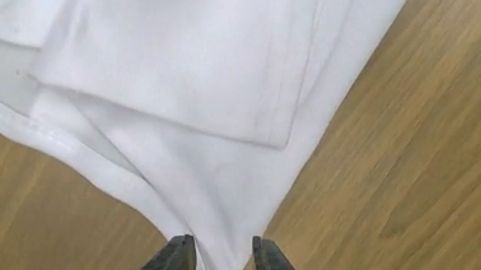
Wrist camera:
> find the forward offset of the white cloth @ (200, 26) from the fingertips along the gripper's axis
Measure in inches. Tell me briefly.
Approx. 3.9 in.
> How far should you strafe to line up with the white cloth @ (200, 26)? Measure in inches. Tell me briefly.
Probably 0.4 in left.
